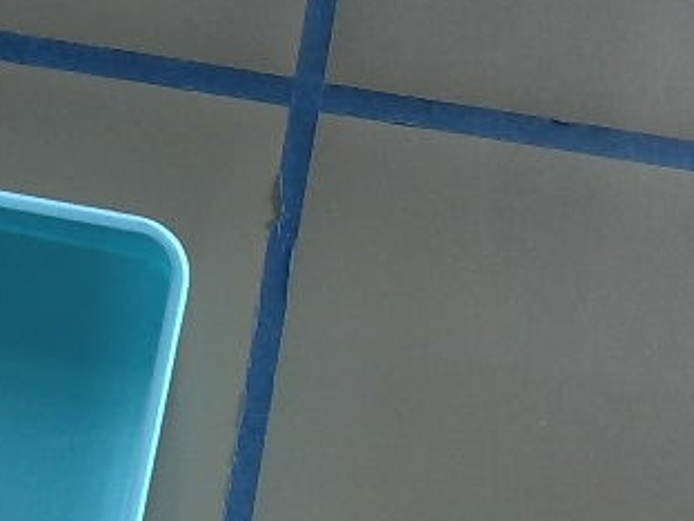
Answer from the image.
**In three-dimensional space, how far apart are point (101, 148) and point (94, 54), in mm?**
Around 32 mm.

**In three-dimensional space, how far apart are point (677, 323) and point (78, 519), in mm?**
Around 222 mm.

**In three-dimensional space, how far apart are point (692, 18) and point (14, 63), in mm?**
Around 236 mm.

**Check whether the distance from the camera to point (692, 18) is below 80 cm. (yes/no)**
Yes.

